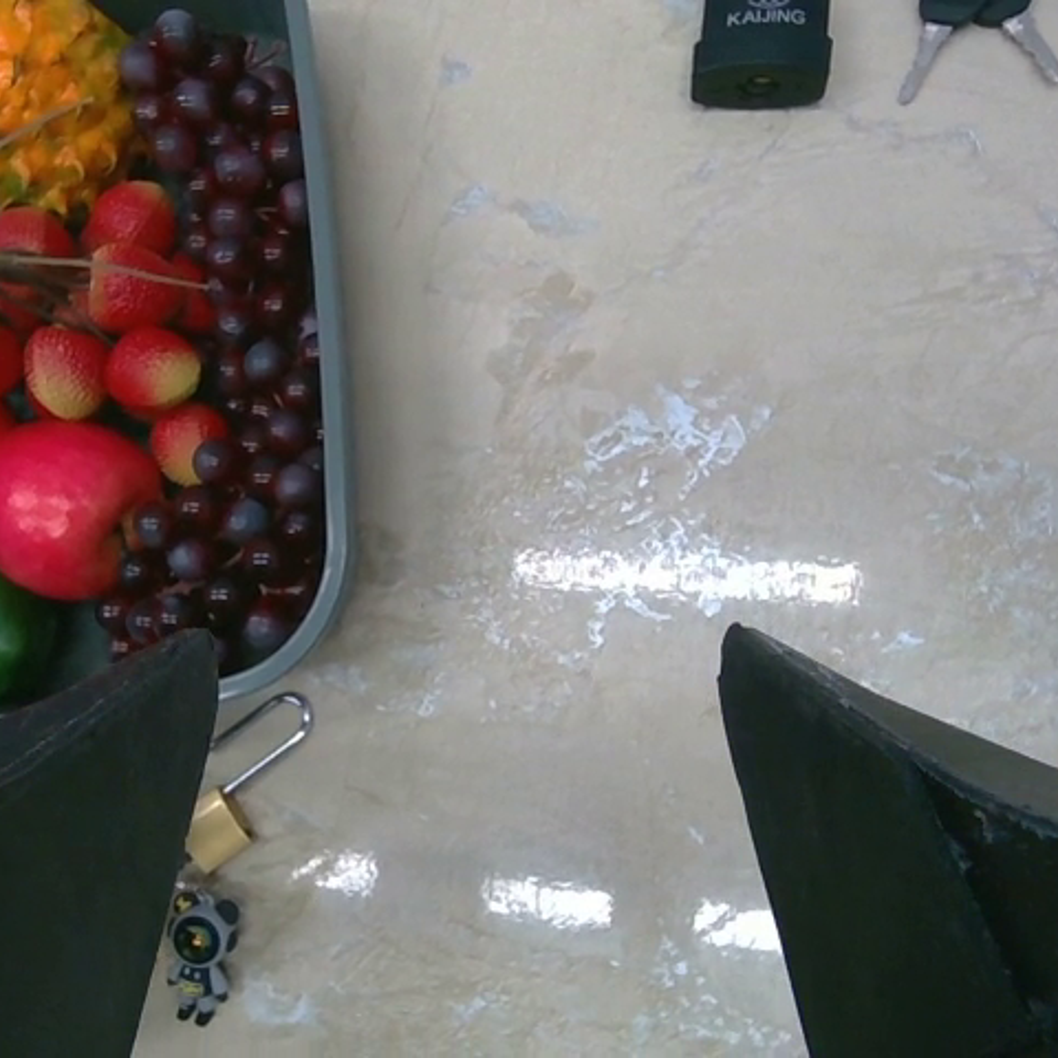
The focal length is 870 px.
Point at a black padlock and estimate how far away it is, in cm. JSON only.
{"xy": [761, 56], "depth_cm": 36.0}
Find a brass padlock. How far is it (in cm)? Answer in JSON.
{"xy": [219, 836], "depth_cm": 38.2}
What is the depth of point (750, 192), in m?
0.381
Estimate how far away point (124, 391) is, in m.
0.364
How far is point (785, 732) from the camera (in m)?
0.118
